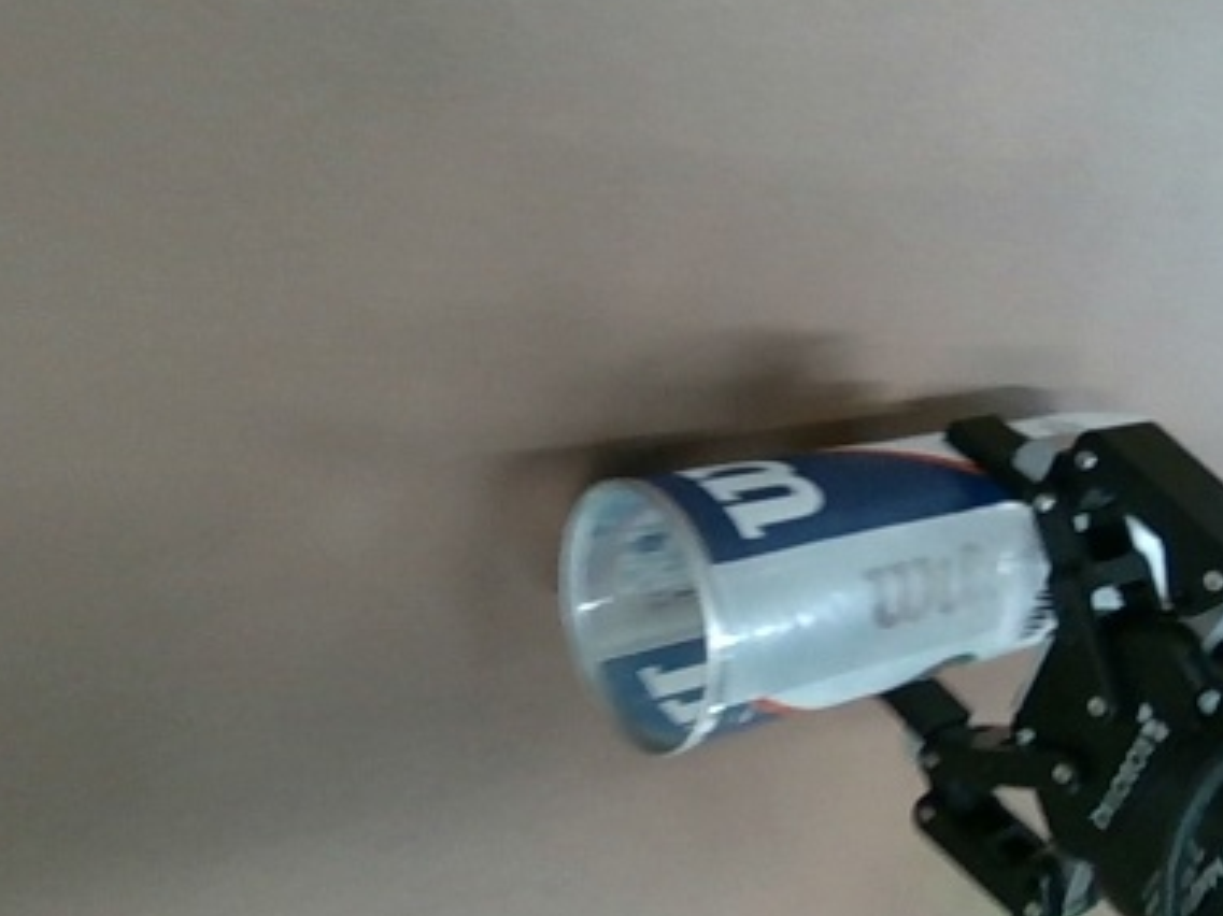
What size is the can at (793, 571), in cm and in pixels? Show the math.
Physical size ≈ 13.0 cm
Endpoints: (570, 636), (1023, 506)
Size in pixels = √((1023 − 570)² + (636 − 506)²) = 471 px
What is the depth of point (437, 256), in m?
0.290
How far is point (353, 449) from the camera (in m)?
0.302
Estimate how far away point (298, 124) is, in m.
0.258
